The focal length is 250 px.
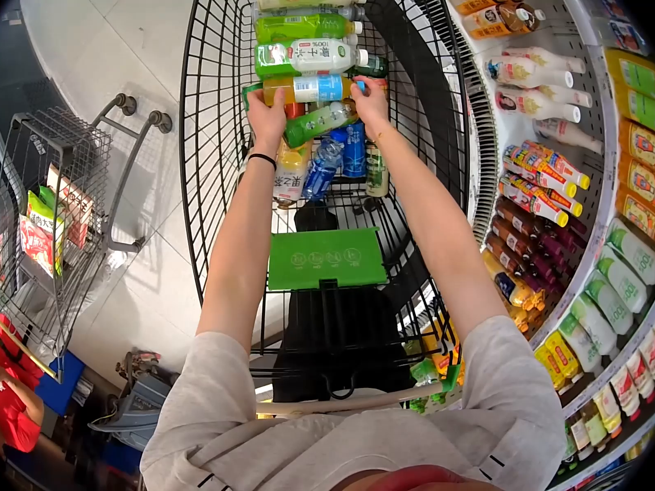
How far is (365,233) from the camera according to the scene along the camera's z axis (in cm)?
61.8

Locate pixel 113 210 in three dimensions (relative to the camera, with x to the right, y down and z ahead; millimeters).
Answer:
(-816, -135, 700)

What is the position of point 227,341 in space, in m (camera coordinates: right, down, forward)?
(-0.110, 0.108, 0.250)

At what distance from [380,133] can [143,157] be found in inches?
45.32

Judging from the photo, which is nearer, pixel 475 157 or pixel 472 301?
pixel 472 301

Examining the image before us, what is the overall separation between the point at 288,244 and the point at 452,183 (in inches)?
21.55

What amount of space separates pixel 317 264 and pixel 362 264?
0.099 metres

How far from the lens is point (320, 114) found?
491 mm

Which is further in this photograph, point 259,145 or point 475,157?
point 475,157

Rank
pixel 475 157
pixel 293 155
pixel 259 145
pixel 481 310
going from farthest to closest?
pixel 475 157 > pixel 293 155 > pixel 259 145 > pixel 481 310

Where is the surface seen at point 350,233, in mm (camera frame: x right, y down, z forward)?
(58, -30, 624)

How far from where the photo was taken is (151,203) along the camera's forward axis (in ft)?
3.490

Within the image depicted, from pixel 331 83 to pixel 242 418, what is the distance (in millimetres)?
573

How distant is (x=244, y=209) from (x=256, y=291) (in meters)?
0.120

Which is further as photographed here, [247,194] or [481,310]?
[247,194]

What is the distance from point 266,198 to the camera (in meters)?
0.393

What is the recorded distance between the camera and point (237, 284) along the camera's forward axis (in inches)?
12.24

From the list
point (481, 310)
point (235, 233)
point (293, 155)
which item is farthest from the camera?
point (293, 155)

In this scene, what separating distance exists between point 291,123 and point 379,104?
189mm

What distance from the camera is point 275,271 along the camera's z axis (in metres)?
0.541

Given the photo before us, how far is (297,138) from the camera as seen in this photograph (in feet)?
1.645

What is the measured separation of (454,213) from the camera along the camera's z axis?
30.3 cm

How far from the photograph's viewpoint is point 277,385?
1.728 ft
